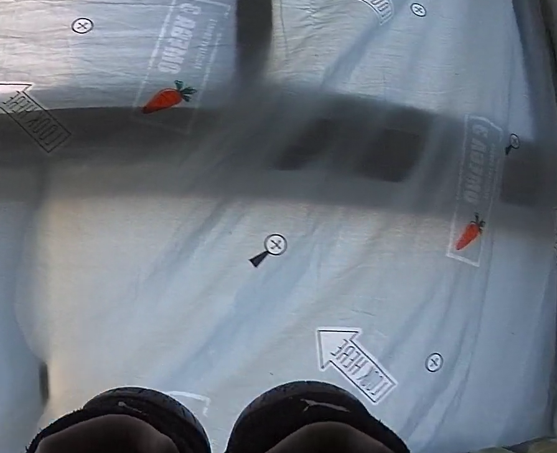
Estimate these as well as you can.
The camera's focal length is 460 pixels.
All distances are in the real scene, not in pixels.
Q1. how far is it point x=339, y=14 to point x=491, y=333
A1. ~0.533 metres

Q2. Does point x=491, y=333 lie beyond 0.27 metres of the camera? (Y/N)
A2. Y

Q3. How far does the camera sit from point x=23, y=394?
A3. ~0.496 metres

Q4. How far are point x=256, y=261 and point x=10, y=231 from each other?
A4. ~0.311 metres

